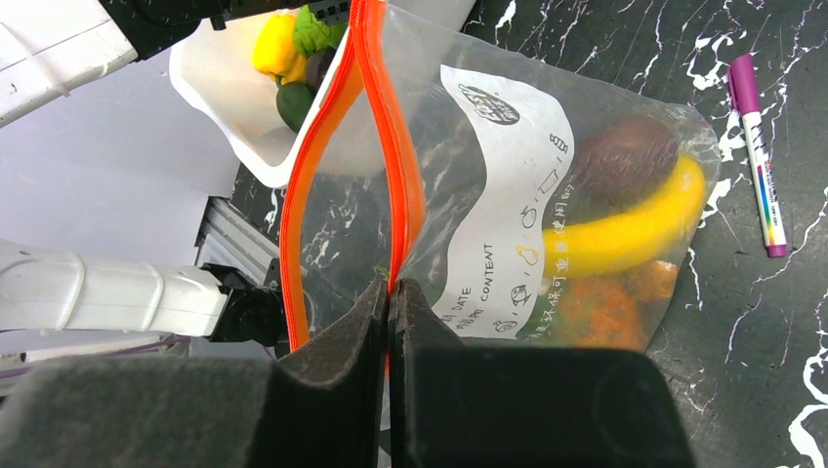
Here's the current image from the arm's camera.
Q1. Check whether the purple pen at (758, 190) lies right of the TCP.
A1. Yes

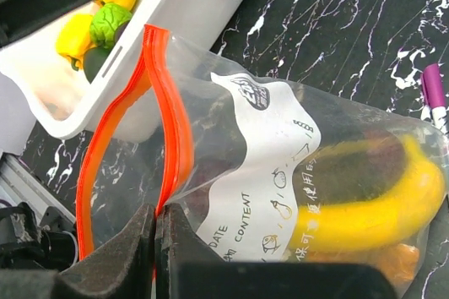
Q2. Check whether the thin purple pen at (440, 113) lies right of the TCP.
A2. Yes

